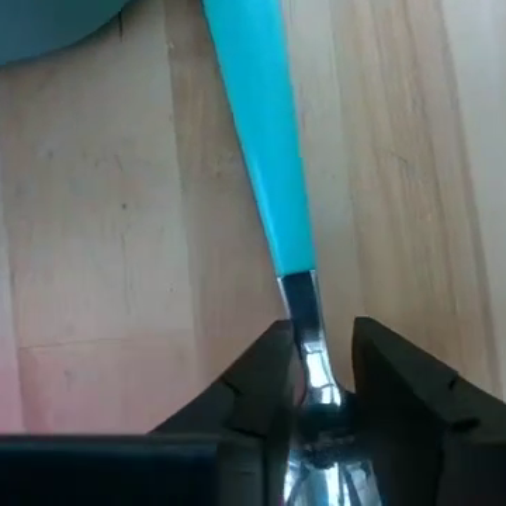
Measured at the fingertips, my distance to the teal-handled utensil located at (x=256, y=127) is 5.1 cm.
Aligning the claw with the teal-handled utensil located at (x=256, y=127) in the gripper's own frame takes 1.6 cm left and 4.8 cm up.
